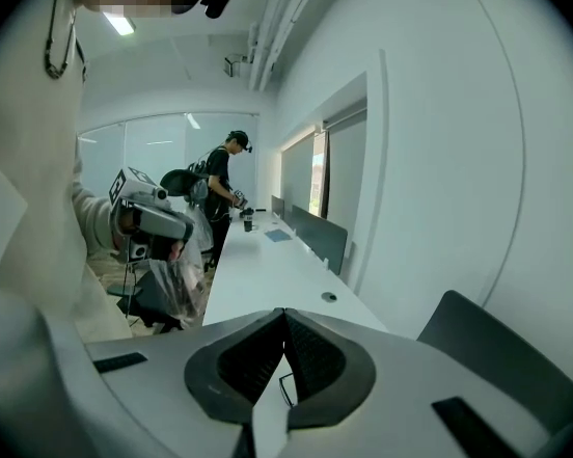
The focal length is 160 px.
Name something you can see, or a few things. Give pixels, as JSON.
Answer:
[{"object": "person", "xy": [224, 188]}, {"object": "glasses", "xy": [283, 389]}]

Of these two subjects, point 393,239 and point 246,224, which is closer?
point 393,239

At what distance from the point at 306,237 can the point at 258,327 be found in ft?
3.228

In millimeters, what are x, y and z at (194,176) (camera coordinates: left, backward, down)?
(464, -708, -271)

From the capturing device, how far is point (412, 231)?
17.40 inches

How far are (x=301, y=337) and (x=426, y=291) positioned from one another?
538 mm

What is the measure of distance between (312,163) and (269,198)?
45.32 inches

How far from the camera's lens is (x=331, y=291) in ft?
2.066

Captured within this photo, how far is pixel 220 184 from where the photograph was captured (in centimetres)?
126.3

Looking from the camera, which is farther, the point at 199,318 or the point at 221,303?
the point at 199,318

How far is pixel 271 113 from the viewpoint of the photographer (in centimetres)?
205.1

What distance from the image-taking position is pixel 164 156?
5.855 feet

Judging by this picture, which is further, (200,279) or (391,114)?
(200,279)

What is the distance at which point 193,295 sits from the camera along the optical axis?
0.802m

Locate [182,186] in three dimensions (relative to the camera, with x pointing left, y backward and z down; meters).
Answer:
(0.546, -0.722, -0.227)

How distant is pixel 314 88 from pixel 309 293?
139.4 cm

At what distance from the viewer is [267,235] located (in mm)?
1234

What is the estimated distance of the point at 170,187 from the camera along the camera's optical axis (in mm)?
656
